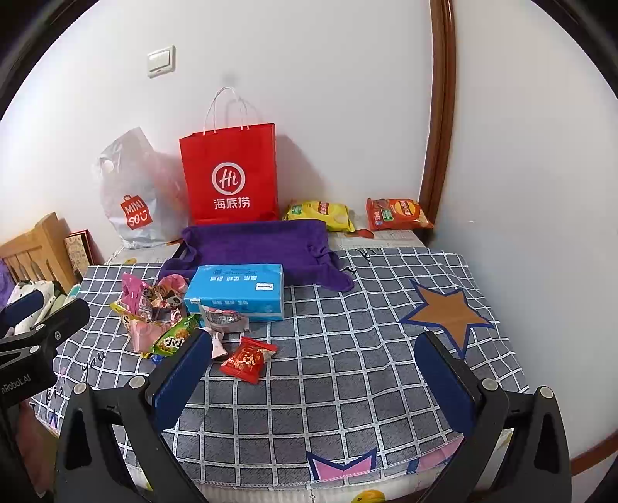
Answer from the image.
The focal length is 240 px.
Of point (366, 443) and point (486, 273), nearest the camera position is point (366, 443).
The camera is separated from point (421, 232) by 705 millimetres.
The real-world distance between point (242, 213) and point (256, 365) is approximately 401 millimetres.
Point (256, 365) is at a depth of 281 millimetres.
